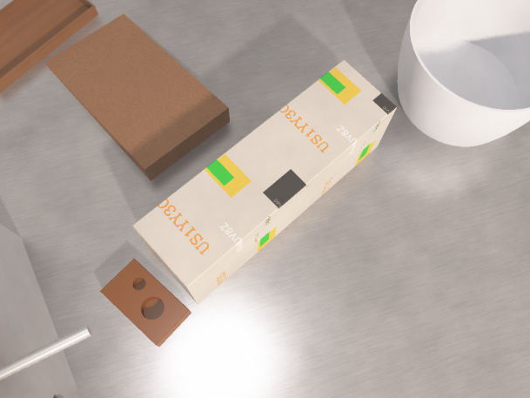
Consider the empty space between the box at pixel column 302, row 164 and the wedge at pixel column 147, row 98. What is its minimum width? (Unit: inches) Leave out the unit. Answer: 2.0
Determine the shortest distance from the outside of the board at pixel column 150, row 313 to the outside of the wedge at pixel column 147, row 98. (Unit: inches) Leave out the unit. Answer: 2.9
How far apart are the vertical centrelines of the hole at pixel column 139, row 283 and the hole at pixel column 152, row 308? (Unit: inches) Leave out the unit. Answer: 0.9
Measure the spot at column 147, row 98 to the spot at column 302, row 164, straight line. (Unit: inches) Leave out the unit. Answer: 6.7
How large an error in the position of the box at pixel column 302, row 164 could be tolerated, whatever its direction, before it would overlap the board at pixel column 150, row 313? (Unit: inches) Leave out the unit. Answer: 0.3
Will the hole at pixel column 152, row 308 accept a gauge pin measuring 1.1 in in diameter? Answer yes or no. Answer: no
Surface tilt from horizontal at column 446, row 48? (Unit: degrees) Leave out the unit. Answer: 0
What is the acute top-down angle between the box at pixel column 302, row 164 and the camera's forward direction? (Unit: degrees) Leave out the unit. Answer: 45
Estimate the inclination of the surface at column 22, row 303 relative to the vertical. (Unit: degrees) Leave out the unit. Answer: 0
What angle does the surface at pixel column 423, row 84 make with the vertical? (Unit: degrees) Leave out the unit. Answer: 3
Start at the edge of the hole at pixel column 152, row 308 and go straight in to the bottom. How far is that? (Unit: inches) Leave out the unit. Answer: 0.4
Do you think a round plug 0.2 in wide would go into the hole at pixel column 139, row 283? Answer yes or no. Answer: yes
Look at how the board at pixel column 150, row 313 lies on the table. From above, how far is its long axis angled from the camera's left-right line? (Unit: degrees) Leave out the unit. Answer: 42
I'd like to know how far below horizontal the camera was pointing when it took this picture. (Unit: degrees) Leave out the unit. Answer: 69
